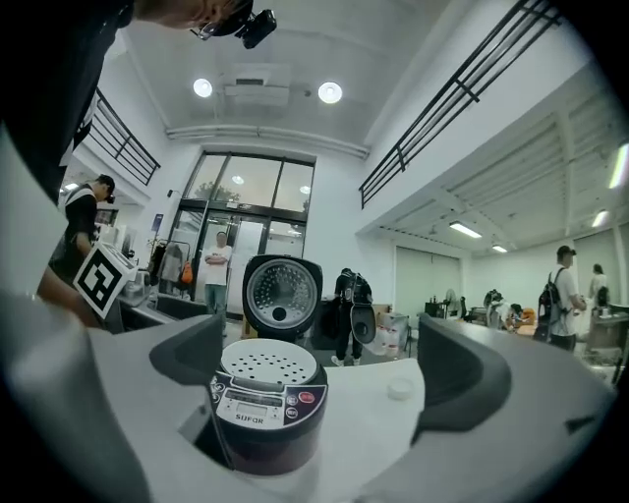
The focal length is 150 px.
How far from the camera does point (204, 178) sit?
3.42m

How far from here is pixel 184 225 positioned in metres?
3.10

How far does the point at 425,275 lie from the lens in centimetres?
381.7

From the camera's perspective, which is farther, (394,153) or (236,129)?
(236,129)

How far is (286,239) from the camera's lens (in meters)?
3.54

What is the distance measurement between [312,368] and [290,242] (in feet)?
10.91

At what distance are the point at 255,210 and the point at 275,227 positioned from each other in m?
0.67

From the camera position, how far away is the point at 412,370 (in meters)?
0.50

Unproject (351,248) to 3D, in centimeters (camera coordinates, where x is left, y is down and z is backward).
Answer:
(-85.8, -1.9, -344.3)

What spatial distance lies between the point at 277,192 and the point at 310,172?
1.14m

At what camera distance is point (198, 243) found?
3.04m

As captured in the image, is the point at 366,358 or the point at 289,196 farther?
the point at 289,196

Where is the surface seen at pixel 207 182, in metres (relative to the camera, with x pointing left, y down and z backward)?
(3.004, -1.871, -3.414)

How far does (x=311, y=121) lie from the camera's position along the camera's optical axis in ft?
10.48

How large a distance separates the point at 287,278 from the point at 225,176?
14.613ft

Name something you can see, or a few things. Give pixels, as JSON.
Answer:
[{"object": "cooker", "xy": [267, 414]}]

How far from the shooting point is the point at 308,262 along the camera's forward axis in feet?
1.59

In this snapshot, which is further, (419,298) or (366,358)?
(419,298)
